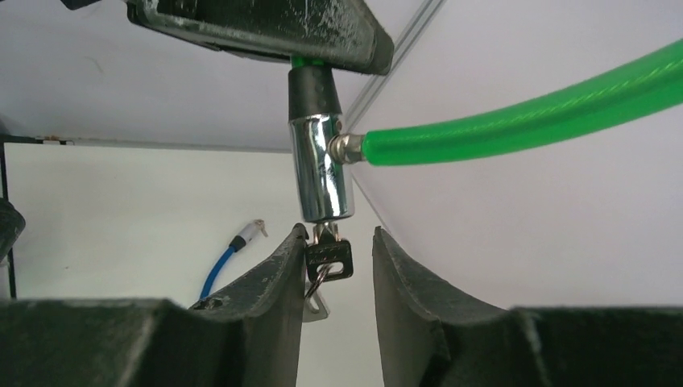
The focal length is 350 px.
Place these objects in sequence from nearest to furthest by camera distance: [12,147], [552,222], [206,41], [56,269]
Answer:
[206,41] < [56,269] < [12,147] < [552,222]

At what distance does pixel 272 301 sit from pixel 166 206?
60.0cm

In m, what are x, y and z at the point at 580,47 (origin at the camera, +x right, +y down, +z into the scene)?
(0.418, -0.258, 0.608)

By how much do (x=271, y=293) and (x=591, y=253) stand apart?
2.324 feet

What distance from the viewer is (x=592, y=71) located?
1.958 feet

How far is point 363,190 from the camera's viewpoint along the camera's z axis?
98.2cm

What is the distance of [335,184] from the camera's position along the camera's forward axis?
13.0cm

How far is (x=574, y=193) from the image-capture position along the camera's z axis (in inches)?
24.69

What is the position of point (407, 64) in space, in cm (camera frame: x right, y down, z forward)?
(15.6, -32.0, 86.3)

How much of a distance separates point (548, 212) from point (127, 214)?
0.743 m

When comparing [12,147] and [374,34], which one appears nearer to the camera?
[374,34]

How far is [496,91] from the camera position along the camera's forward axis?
714 mm

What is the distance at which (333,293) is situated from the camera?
26.43 inches

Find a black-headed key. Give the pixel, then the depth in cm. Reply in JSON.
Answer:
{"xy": [329, 260], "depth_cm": 13.5}

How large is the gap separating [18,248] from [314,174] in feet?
1.704

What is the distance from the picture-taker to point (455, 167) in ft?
2.584

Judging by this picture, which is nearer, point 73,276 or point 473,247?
point 73,276

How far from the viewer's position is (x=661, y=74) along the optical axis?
71 mm

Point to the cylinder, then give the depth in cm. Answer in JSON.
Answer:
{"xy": [320, 167], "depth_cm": 12.8}
